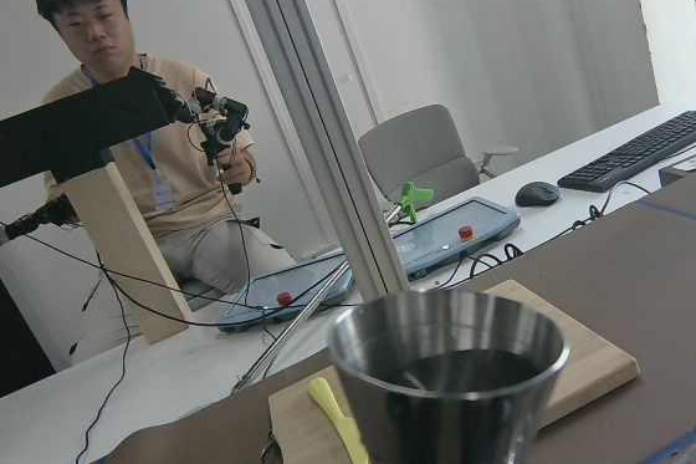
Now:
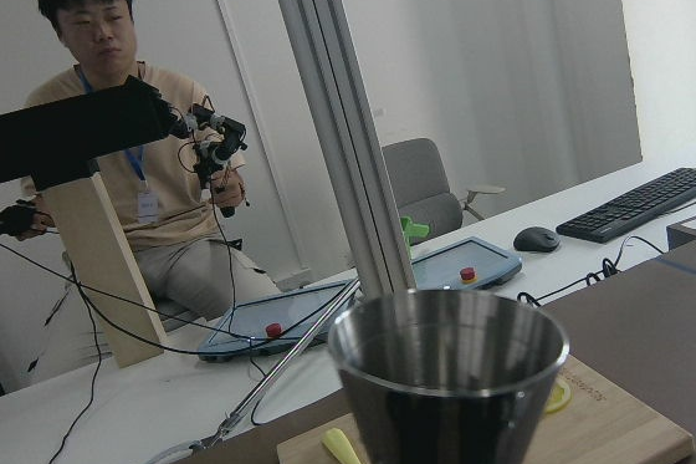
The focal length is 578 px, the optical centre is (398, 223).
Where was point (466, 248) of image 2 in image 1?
[468, 207]
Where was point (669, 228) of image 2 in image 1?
[661, 171]
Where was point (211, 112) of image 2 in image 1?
[214, 94]
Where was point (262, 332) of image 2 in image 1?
[274, 302]
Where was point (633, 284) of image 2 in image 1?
[613, 227]
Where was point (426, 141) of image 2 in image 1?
[439, 107]
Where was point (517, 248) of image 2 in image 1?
[518, 204]
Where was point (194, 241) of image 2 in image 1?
[213, 223]
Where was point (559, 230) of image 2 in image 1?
[560, 183]
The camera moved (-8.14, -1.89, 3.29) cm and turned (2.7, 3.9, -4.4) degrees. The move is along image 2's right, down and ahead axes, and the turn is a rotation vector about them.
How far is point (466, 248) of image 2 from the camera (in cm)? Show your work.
Match in image 1: (468, 207)
Lens distortion: small
Corrected for the turn = (468, 207) rotated by (-2.7, -3.9, 4.4) degrees = (428, 238)
Disparity in x = 428 - 466 = -38 px
Pixels from centre = 428 - 398 = 30 px
Depth = (focal length × move right - pixels from centre × move ahead) / disparity = (578 × (-8.14) - 30 × 3.29) / (-38) = (-4704.92 - 98.7) / (-38) = -4803.62 / (-38) = 126.4 cm
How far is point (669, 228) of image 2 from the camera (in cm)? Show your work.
Match in image 1: (661, 171)
Lens distortion: small
Corrected for the turn = (661, 171) rotated by (-2.7, -3.9, 4.4) degrees = (616, 218)
Disparity in x = 616 - 669 = -53 px
Pixels from centre = 616 - 398 = 218 px
Depth = (focal length × move right - pixels from centre × move ahead) / disparity = (578 × (-8.14) - 218 × 3.29) / (-53) = (-4704.92 - 717.22) / (-53) = -5422.14 / (-53) = 102.3 cm
